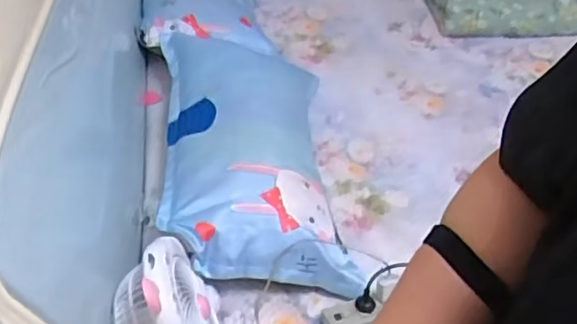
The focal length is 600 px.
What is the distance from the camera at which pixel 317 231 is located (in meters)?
1.154

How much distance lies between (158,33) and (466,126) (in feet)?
2.796

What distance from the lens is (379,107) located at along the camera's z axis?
1.593m

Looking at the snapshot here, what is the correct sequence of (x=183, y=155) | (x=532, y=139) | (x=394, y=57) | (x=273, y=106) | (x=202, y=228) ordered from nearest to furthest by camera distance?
1. (x=532, y=139)
2. (x=202, y=228)
3. (x=183, y=155)
4. (x=273, y=106)
5. (x=394, y=57)

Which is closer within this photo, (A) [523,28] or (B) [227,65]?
(B) [227,65]

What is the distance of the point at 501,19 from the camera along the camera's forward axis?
5.925 feet

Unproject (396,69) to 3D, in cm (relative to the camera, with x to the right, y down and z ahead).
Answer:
(30.7, -26.5, 172.4)

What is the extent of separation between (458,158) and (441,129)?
0.342 feet

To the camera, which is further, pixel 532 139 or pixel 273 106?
pixel 273 106

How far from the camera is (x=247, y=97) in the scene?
1413 mm

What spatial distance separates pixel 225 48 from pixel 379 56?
472 millimetres

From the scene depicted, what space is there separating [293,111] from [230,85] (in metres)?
0.176

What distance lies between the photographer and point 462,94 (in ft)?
5.266

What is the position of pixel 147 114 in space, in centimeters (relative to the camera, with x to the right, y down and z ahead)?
(-36.8, -12.3, 157.7)

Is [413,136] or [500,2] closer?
[413,136]

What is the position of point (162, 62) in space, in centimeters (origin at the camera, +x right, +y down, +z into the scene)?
(-34.8, -27.5, 166.8)

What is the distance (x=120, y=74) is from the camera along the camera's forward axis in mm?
1571

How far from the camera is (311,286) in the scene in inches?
45.82

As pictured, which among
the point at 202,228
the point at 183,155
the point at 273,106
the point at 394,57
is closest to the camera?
the point at 202,228

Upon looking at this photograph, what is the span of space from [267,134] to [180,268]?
43.3 centimetres

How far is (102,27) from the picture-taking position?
1.564 metres

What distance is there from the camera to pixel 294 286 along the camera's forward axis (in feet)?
3.904

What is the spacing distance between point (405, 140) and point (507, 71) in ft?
1.559
